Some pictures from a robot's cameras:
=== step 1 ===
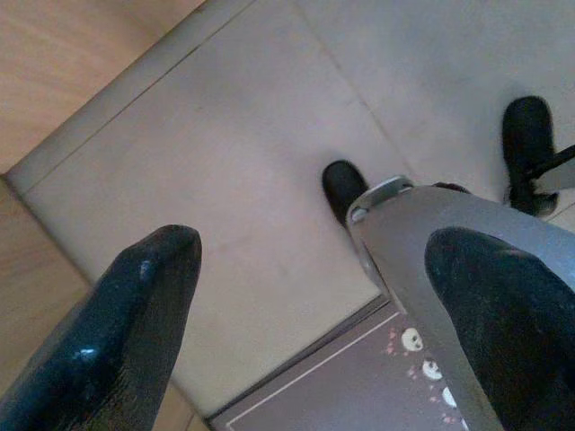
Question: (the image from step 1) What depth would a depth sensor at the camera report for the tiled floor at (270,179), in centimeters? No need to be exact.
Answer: 62 centimeters

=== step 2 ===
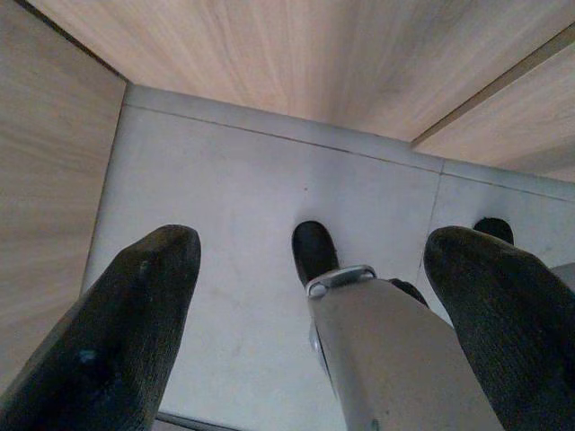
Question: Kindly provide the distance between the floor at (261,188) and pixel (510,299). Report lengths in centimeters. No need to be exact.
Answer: 59 centimeters

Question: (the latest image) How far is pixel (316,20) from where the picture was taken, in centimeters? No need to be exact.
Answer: 28 centimeters

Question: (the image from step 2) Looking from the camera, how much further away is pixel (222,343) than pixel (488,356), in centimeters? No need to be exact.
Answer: 58 centimeters

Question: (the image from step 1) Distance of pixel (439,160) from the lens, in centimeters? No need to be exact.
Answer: 61 centimeters

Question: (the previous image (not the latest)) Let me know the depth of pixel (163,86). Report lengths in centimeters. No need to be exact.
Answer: 61 centimeters

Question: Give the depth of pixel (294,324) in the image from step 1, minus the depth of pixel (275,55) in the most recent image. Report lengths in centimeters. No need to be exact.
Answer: 29 centimeters

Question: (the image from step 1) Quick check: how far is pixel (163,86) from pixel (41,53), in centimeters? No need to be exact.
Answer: 19 centimeters

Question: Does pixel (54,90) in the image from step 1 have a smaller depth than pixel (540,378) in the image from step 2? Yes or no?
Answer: no

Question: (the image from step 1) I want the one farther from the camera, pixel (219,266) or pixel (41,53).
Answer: pixel (219,266)

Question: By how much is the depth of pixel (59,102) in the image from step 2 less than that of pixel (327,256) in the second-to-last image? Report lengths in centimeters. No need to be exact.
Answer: 16 centimeters

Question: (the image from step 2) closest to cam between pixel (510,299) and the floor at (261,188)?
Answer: pixel (510,299)

